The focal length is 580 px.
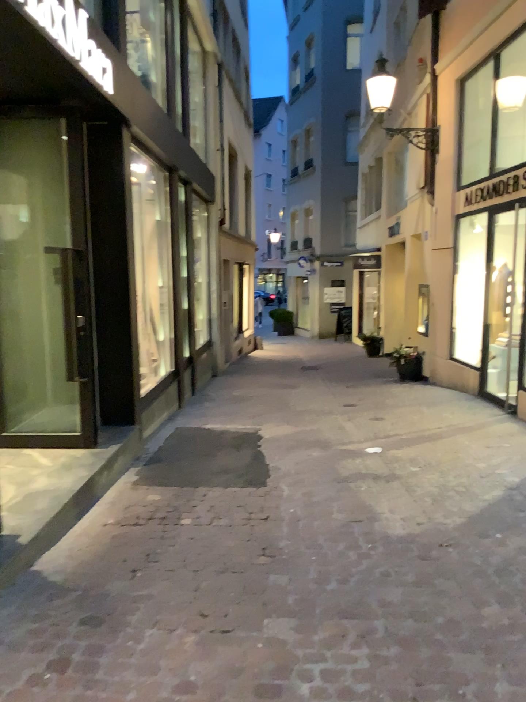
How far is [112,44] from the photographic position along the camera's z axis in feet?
14.3

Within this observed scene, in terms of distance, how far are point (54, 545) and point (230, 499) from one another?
1236 mm

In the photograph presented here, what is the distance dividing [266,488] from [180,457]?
1.00m

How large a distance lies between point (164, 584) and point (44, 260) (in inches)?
110

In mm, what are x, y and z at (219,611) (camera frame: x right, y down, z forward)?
(-183, 1151, 2484)

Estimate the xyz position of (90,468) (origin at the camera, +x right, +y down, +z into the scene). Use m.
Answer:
(-1.22, 0.89, 4.12)

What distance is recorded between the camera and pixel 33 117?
433 centimetres

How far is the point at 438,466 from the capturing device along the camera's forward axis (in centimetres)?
470

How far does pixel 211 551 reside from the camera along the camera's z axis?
3.10 metres

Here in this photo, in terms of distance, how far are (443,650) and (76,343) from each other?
336cm

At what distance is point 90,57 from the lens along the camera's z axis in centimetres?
374

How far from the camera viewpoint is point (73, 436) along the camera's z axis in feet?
15.4

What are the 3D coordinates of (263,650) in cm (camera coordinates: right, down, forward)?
(0, 117, 221)

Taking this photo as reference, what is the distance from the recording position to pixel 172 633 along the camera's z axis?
231 cm

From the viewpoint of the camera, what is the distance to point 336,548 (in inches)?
125

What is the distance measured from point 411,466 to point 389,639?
2510 millimetres

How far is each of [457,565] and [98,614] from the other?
178 centimetres

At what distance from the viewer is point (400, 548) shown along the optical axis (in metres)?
3.18
